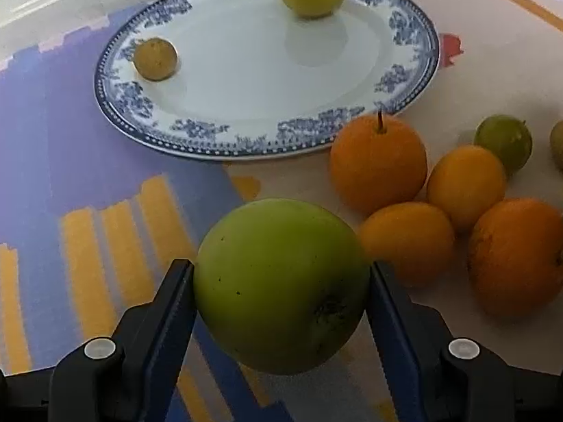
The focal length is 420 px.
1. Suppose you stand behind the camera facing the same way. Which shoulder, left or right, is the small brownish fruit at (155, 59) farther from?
Right
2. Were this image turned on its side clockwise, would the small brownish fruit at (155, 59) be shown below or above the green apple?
Above
